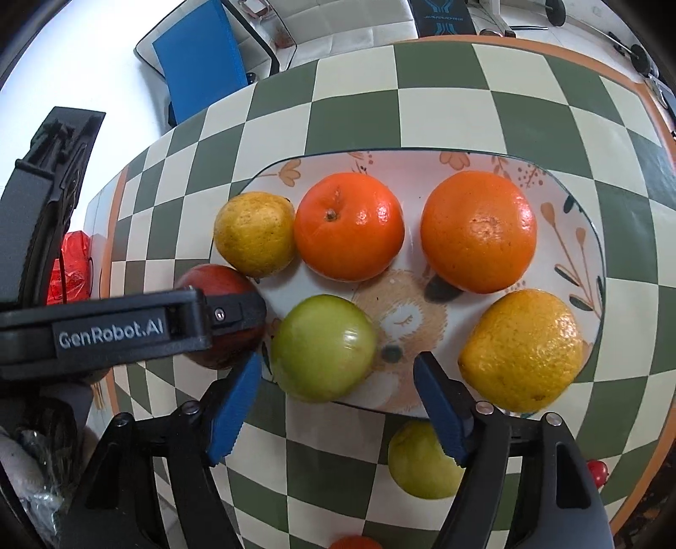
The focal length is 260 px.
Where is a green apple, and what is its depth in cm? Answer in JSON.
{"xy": [323, 348], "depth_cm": 11.8}
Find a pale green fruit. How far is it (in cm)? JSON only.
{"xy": [422, 464], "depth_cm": 11.0}
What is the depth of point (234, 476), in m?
0.21
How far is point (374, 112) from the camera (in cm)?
17.4
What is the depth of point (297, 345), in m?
0.12
